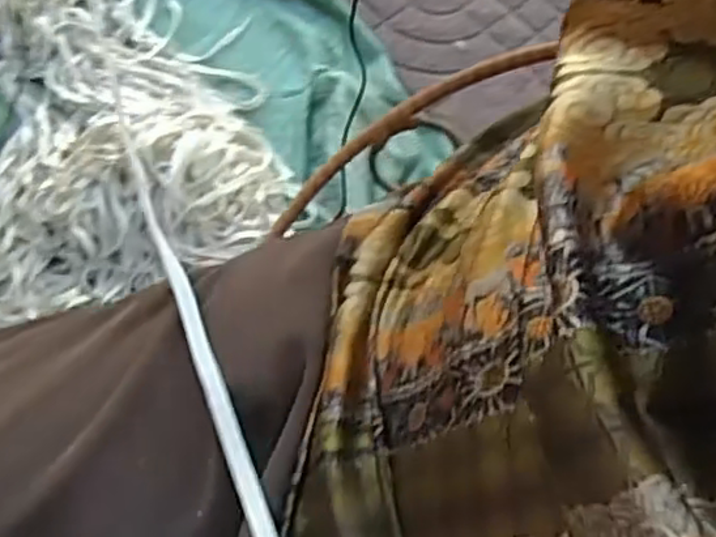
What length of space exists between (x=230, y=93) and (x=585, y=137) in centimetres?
70.4

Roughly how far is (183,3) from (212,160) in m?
0.268

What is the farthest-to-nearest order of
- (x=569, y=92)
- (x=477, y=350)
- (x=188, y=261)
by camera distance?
(x=188, y=261) → (x=477, y=350) → (x=569, y=92)

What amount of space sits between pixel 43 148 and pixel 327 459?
2.034 ft

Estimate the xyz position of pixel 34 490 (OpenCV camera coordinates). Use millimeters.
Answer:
(-143, 98, 350)

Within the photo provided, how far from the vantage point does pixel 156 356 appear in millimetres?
385

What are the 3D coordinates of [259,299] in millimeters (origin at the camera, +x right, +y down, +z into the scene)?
(-47, 15, 384)

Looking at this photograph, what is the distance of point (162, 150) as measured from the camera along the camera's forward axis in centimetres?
76.5

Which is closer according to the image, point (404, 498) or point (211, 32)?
point (404, 498)

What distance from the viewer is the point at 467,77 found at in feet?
1.463

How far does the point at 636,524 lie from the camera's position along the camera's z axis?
196mm

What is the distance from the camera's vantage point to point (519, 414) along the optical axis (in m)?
0.256

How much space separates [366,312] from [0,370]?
0.171 metres

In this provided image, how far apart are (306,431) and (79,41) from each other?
0.701m

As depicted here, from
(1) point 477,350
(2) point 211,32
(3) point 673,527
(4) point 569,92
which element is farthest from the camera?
(2) point 211,32

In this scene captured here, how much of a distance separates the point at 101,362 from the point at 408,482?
0.165 metres

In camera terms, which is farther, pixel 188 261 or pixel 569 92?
pixel 188 261

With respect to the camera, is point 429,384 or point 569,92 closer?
point 569,92

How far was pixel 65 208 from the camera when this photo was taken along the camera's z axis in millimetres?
780

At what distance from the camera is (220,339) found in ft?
1.225

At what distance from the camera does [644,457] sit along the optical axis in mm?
198

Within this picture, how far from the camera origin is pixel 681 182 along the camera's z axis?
21.5 cm

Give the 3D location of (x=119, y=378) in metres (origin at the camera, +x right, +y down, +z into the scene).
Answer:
(-0.113, 0.052, 0.377)
